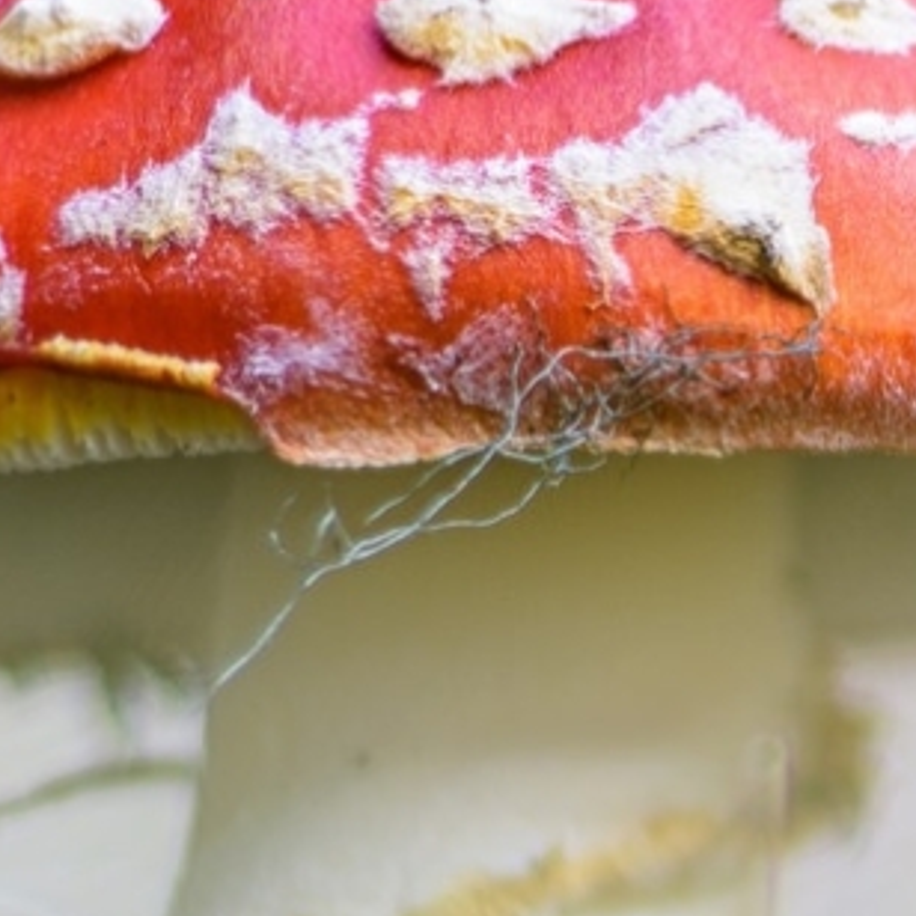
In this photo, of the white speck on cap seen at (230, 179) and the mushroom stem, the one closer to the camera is the white speck on cap.
